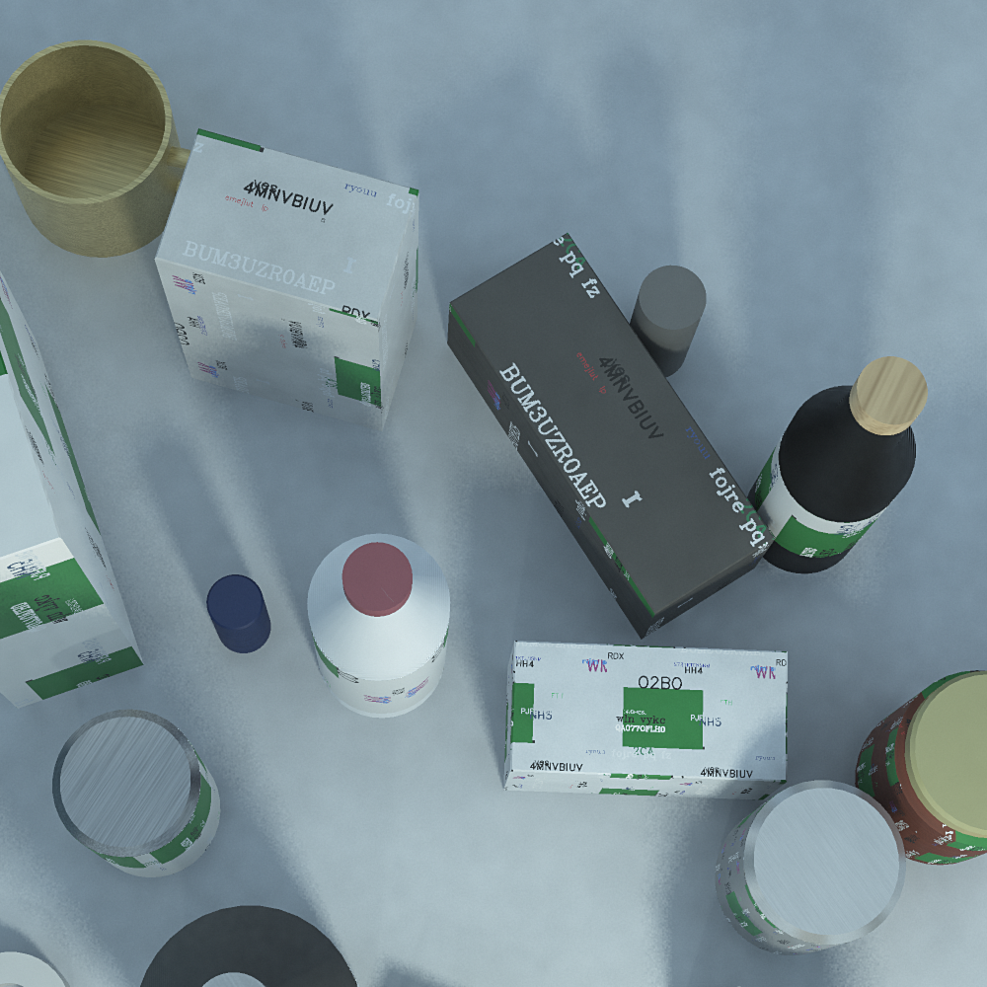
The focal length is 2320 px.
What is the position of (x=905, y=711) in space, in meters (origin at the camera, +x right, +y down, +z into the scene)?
(0.191, 0.101, 1.075)

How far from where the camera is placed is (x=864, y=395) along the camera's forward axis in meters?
0.976

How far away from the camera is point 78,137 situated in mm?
1232

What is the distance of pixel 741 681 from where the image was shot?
1100 mm

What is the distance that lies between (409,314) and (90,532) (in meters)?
0.196

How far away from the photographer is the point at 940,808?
1.044m

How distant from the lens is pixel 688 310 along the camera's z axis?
1137 mm

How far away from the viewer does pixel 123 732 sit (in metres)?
1.039

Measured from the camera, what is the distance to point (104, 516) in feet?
3.896

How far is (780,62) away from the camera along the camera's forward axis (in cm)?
126.2

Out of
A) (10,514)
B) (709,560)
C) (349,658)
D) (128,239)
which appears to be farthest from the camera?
(128,239)

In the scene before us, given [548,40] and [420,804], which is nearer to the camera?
[420,804]

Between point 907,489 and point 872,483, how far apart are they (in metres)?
0.171

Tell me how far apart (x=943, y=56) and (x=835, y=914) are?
1.607 ft

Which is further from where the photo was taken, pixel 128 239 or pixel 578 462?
pixel 128 239

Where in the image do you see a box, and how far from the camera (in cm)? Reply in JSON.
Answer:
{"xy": [645, 721], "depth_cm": 109.4}

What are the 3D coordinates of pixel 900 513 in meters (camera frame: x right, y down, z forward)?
(0.211, 0.010, 1.203)

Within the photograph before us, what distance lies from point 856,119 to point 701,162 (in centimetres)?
8.8

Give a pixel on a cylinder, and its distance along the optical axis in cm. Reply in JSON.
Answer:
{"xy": [239, 613], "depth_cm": 111.1}
